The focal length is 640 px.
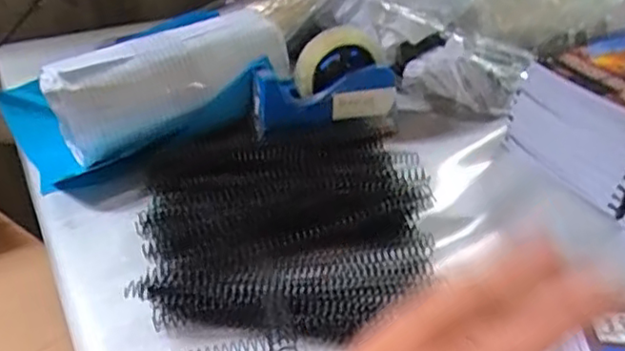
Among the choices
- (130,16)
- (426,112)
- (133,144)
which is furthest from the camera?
(130,16)

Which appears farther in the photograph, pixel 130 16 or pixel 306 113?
pixel 130 16

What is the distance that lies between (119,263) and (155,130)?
0.170 metres

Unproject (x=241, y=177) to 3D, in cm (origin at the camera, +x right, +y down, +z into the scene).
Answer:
(-6.9, 0.2, 61.6)

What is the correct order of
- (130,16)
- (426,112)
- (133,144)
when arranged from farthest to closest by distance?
(130,16) > (426,112) > (133,144)

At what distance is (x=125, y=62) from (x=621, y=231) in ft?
1.642

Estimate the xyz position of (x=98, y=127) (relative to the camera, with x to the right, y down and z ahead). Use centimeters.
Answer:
(-21.5, -4.8, 64.2)

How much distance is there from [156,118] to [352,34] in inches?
8.87

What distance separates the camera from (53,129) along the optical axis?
681 millimetres

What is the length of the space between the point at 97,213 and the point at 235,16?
257 millimetres

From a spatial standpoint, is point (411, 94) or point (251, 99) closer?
point (251, 99)

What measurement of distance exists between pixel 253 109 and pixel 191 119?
2.66 inches

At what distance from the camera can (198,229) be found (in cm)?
54.8

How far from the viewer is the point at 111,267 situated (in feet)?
1.801

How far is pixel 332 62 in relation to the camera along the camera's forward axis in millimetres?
688

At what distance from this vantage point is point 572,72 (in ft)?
1.980

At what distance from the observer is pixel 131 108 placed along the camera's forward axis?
65.7cm

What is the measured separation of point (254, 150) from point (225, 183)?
0.255 feet

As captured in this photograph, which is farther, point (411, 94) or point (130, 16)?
point (130, 16)

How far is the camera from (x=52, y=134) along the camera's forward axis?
681 millimetres

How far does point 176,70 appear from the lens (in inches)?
26.03

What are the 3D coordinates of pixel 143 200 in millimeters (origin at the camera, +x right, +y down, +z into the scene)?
(-162, 24, 613)

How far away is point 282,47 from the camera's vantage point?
710mm
